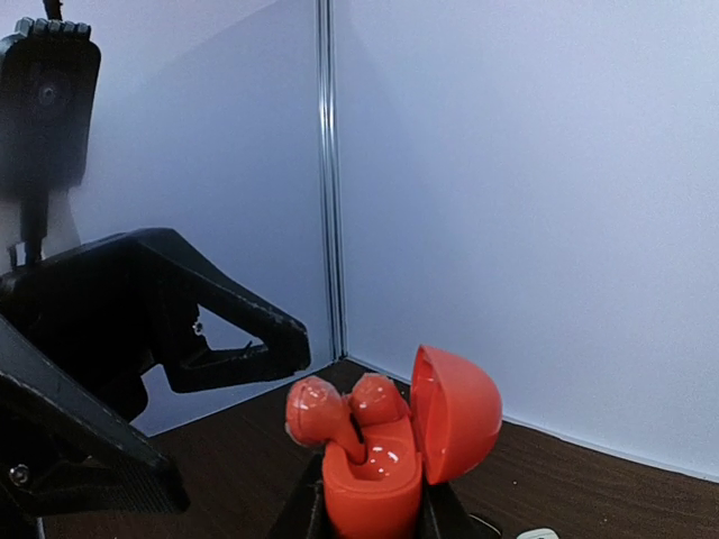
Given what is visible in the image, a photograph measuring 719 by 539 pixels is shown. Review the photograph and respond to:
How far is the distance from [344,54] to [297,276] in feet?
1.694

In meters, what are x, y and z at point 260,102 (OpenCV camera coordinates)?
(-0.211, -0.332, 0.702)

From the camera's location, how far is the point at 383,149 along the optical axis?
74.5 cm

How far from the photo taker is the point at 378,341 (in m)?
0.840

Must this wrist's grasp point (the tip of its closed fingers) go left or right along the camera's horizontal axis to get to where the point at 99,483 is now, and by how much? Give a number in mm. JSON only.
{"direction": "left", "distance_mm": 62}

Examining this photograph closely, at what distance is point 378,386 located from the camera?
91mm

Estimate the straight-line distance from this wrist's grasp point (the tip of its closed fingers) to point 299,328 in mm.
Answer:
46

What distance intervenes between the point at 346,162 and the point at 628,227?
58.4 centimetres

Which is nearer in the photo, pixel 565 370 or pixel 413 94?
pixel 565 370

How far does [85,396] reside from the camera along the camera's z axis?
0.060 meters

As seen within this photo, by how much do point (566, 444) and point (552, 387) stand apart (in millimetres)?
100

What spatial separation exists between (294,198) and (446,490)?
0.772 metres

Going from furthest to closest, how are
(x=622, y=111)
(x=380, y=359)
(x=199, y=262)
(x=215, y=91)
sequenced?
(x=380, y=359) → (x=215, y=91) → (x=622, y=111) → (x=199, y=262)

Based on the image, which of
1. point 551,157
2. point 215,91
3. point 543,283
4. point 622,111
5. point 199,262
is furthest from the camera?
point 215,91

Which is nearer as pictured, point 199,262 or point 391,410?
point 391,410

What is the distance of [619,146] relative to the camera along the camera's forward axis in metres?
0.437

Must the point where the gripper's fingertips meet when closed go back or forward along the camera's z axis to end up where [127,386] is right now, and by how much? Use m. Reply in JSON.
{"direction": "forward", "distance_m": 0.034}

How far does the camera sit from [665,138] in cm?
38.6

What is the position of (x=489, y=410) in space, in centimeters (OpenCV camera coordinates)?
(2.6, 3.0, 7.4)

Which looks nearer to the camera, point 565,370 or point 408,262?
point 565,370

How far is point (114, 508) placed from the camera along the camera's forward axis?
63mm

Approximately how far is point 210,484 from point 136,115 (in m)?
0.601

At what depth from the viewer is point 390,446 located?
0.255ft

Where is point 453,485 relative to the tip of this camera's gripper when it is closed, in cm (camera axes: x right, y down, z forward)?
(12.2, 25.1, 37.2)

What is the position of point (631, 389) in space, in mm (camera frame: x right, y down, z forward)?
(409, 187, 464)

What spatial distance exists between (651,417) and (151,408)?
2.780 ft

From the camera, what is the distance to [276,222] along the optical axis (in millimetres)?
776
